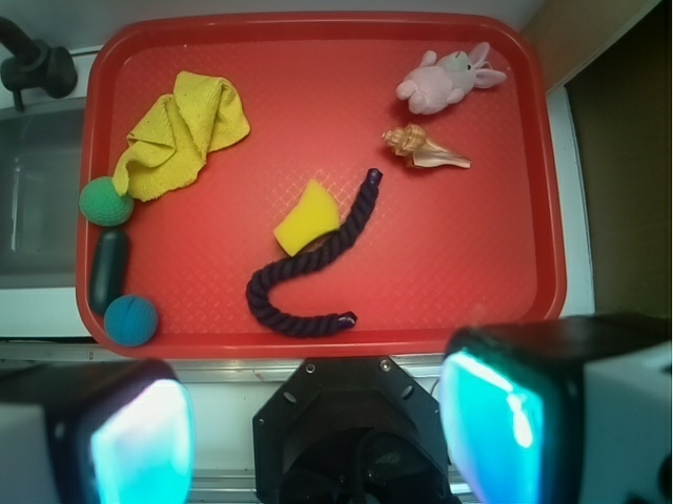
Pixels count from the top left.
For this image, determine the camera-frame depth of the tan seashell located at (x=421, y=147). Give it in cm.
27 cm
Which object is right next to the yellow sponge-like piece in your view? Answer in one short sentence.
A dark twisted rope is right next to the yellow sponge-like piece.
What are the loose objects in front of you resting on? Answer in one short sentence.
They are resting on a red tray with a raised rim.
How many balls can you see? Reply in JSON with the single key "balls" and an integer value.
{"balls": 2}
